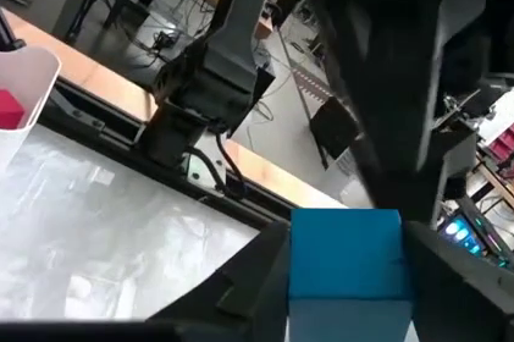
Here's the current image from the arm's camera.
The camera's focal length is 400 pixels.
The estimated depth of the blue block from the camera is ten centimetres.
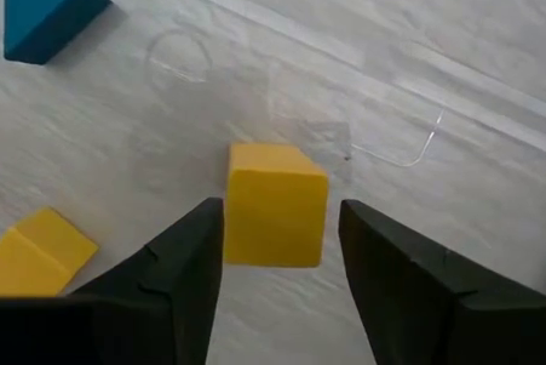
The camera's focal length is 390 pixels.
The estimated depth of the yellow block at (x=276, y=206) from the camera is twelve centimetres.
